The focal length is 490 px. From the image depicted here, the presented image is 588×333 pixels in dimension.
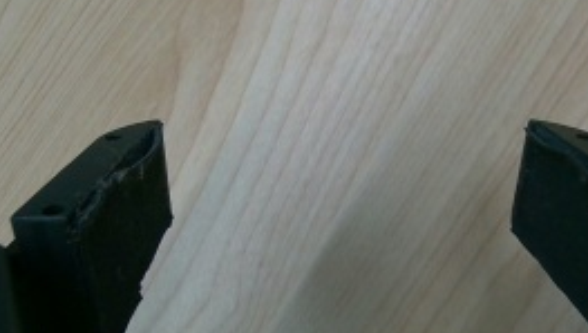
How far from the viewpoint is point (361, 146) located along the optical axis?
13.5cm

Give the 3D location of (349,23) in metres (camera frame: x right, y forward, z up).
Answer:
(0.017, 0.148, 0.044)

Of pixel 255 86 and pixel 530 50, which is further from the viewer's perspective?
pixel 255 86

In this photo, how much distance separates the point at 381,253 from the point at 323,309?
0.021 meters

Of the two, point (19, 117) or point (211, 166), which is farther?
point (19, 117)

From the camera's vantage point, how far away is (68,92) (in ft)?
0.590

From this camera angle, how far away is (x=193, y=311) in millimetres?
137

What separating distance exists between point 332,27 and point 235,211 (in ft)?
0.207

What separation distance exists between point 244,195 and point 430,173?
53mm

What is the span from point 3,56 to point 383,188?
16.5 centimetres

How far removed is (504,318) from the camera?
11.1 centimetres

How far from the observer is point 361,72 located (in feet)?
0.465

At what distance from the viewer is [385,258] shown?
4.88 inches

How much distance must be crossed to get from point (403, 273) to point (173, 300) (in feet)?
0.217

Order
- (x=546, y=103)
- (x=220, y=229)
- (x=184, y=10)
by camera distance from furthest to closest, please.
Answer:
(x=184, y=10) > (x=220, y=229) > (x=546, y=103)

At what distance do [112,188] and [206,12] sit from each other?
0.349 ft

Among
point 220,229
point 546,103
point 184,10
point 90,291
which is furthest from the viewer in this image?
point 184,10

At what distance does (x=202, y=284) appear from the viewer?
139mm

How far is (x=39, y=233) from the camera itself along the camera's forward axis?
2.67 inches

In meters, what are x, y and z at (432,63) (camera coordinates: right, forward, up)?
(0.039, 0.135, 0.029)

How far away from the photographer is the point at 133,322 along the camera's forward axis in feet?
0.468

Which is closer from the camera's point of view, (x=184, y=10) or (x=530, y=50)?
(x=530, y=50)

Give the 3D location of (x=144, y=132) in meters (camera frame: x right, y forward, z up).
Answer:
(-0.029, 0.096, 0.007)
